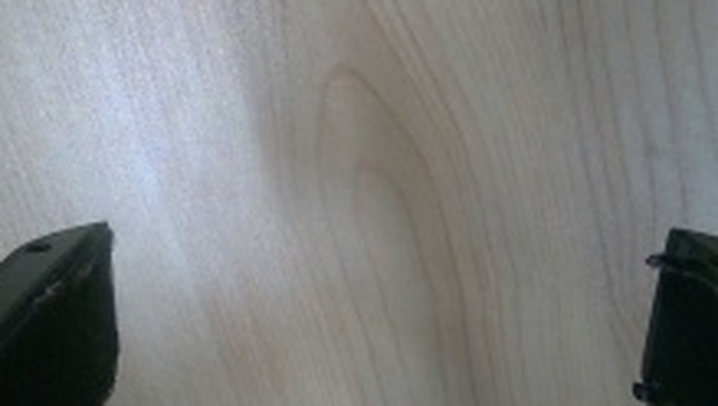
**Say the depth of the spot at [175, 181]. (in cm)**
The camera is 16.1 centimetres from the spot at [175, 181].

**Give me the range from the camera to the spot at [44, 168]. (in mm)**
Maybe 159 millimetres.

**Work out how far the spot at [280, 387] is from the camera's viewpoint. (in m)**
It's roughly 0.172 metres from the lens.

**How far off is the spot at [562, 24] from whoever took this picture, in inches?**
I'd say 6.1 inches.

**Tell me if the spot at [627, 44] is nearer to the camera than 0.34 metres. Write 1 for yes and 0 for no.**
1

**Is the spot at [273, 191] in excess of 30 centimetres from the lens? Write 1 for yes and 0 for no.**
0

